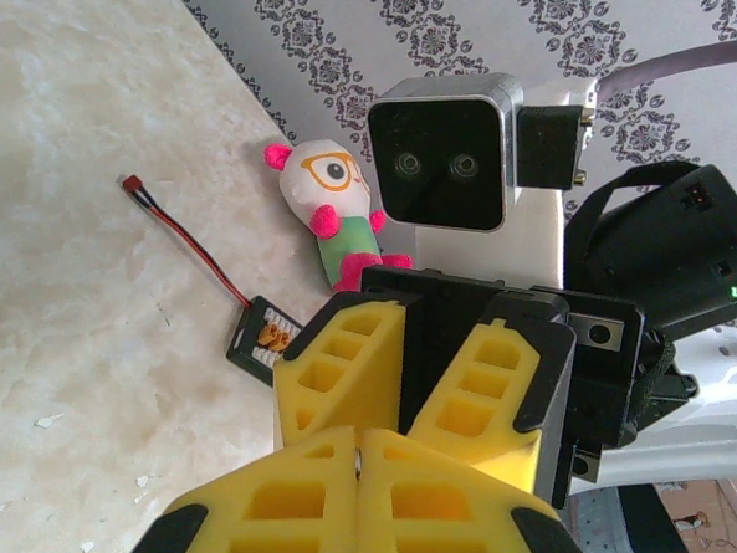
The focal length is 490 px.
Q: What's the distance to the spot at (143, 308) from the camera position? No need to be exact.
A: Close to 38 cm.
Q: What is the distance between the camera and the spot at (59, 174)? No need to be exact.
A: I'd estimate 37 cm.
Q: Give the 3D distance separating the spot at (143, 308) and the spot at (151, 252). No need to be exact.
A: The distance is about 5 cm.
